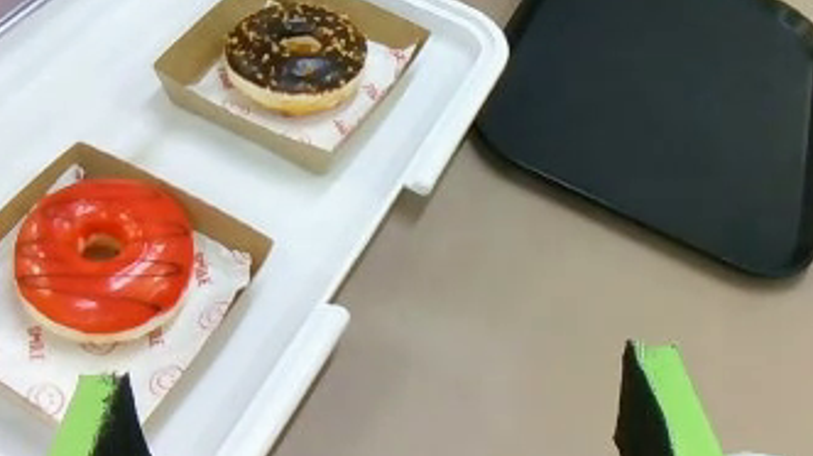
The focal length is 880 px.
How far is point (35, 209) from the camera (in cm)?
43.6
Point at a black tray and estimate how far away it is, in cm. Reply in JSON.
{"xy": [664, 89], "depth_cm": 63.4}
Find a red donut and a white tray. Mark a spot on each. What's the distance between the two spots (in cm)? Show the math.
Red donut: pixel (104, 248), depth ≈ 43.1 cm
White tray: pixel (67, 77), depth ≈ 55.6 cm
Difference across the image ≈ 11.4 cm
Depth difference = 55.6 - 43.1 = 12.5 cm
Distance = √(difference across the image² + depth difference²) = √(11.4² + 12.5²) = 16.9 cm
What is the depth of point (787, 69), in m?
0.68
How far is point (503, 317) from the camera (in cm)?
48.0
